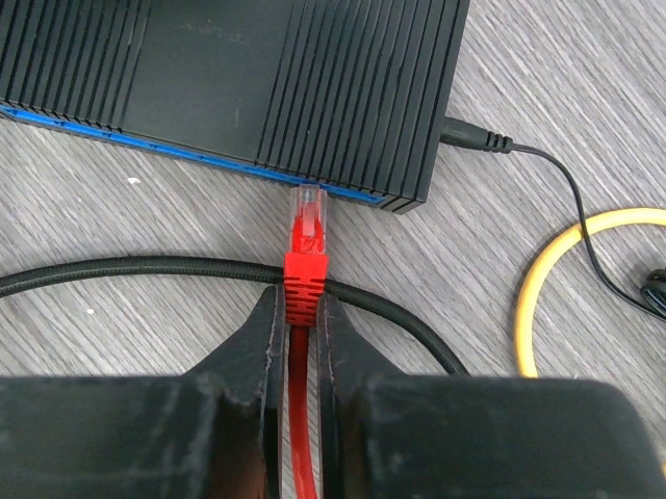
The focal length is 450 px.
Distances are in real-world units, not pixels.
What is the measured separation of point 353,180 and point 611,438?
10.4cm

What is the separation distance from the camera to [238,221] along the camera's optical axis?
5.94 inches

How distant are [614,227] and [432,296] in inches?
2.77

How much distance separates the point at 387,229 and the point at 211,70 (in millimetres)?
76

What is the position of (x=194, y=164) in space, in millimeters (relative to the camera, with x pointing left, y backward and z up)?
(47, -149, 29)

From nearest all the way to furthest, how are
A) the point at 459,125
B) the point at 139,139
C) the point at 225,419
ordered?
the point at 225,419 → the point at 139,139 → the point at 459,125

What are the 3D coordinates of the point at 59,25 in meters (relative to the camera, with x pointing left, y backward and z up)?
(0.076, -0.120, 0.062)

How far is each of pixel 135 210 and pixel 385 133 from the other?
85 mm

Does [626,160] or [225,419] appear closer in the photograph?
[225,419]

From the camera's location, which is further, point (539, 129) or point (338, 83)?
point (539, 129)

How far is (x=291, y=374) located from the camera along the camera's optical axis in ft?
0.269

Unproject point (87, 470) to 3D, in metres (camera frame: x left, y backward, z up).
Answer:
(0.017, -0.030, -0.015)

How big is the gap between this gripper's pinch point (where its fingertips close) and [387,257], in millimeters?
33

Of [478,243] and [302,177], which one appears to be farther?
[478,243]

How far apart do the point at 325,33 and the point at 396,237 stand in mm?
69

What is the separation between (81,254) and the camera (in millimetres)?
144

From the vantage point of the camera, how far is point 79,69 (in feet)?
0.395

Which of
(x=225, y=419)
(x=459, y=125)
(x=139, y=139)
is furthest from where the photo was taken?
(x=459, y=125)

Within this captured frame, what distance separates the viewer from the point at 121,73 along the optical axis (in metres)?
0.122

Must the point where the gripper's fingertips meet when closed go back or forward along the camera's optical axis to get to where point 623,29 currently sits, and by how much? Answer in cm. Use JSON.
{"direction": "forward", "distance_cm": 2.1}

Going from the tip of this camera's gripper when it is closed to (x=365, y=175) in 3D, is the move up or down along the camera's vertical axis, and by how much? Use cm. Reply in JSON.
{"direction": "up", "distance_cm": 3.9}

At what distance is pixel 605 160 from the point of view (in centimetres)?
16.8

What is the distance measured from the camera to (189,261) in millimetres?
145

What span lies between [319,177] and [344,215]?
0.028 m

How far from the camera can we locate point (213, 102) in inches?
4.93

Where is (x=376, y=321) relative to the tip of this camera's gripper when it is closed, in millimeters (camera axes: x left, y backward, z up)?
(-25, -7, -8)

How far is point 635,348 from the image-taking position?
6.59 inches
